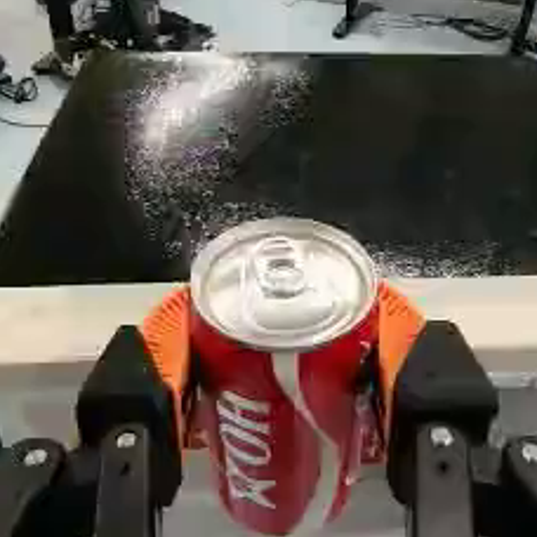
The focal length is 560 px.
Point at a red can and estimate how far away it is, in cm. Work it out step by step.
Pixel: (295, 432)
Edges: (201, 376), (359, 376)
Size in the image = 359 - 201 = 158 px
Actual size: about 4.7 cm
Depth = focal length * actual size / size in the image = 560 * 4.7 / 158 = 16.7 cm
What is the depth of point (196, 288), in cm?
16.5
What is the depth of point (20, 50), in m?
2.645
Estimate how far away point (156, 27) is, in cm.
237.8
